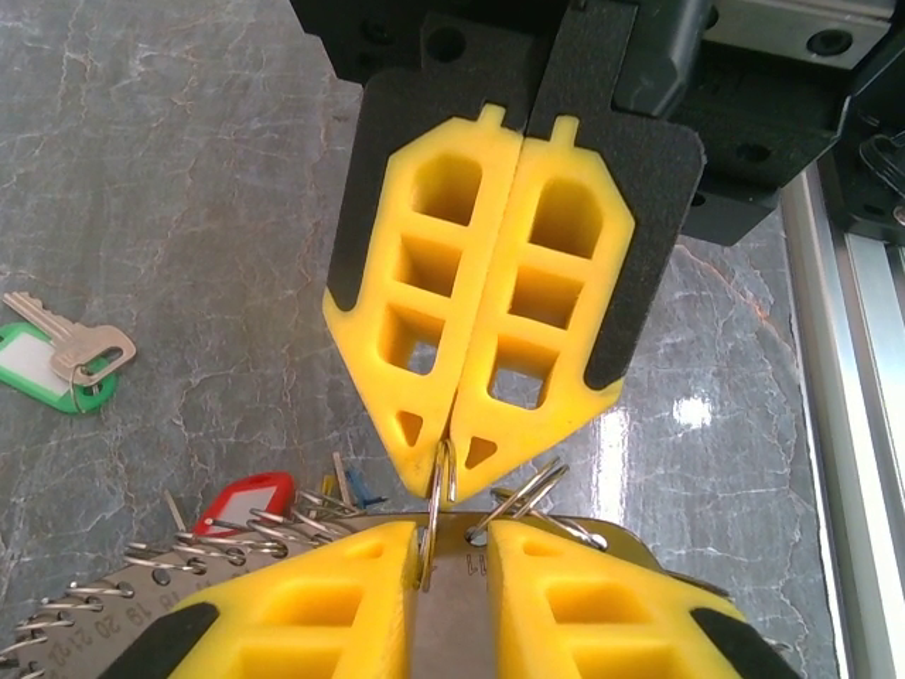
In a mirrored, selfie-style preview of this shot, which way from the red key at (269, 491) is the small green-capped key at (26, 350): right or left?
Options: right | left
right
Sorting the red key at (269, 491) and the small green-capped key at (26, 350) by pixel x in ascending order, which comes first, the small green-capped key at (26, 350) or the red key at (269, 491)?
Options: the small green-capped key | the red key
the small green-capped key
